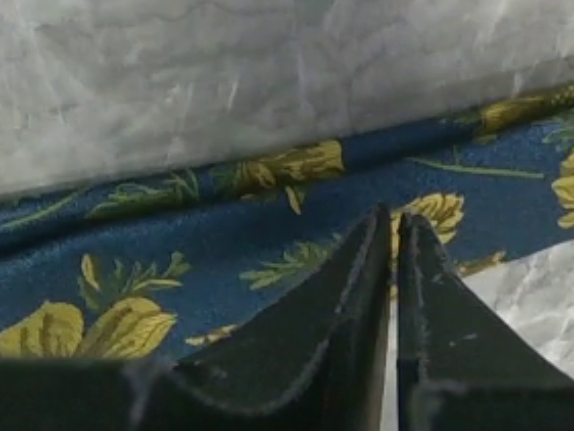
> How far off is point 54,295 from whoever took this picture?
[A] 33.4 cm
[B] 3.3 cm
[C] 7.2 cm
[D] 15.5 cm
[D] 15.5 cm
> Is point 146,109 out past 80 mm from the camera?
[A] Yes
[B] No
[A] Yes
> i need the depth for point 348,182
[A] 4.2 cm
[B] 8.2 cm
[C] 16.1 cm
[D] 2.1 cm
[C] 16.1 cm
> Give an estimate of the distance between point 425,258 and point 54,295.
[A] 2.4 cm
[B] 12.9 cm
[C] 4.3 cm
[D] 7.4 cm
[D] 7.4 cm
